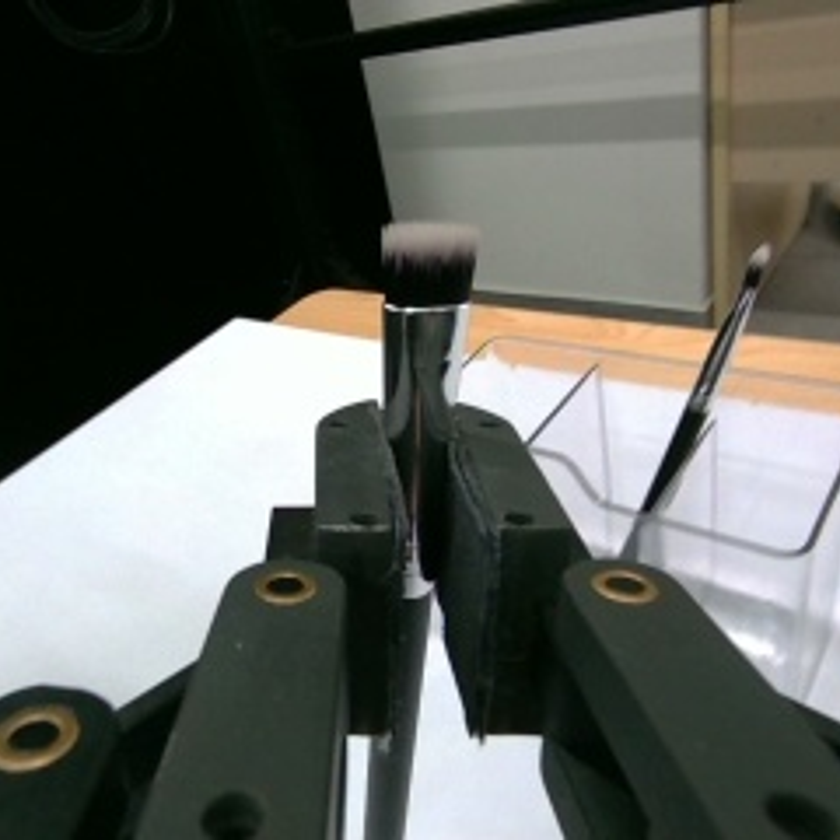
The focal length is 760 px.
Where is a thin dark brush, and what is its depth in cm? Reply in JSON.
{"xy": [428, 246], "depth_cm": 9.0}
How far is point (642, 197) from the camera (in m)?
1.394
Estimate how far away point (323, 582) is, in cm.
7.0
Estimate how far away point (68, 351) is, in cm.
136.9
